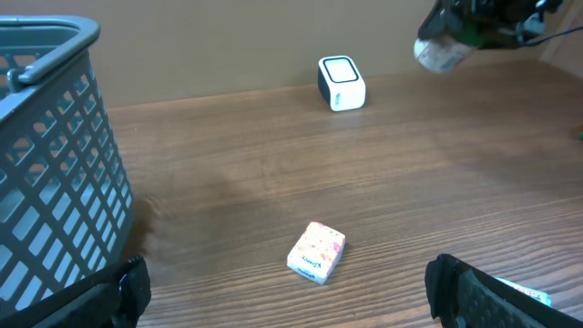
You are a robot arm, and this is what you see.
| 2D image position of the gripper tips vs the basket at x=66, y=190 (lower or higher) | lower |
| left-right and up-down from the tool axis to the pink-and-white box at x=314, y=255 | right: 0.029 meters, down: 0.211 meters |
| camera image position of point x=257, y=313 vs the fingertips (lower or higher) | lower |
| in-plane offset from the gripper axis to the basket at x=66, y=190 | left: 0.214 meters, down: 0.072 meters |
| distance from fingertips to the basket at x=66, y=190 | 0.280 meters |
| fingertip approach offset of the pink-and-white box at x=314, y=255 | 0.231 meters |
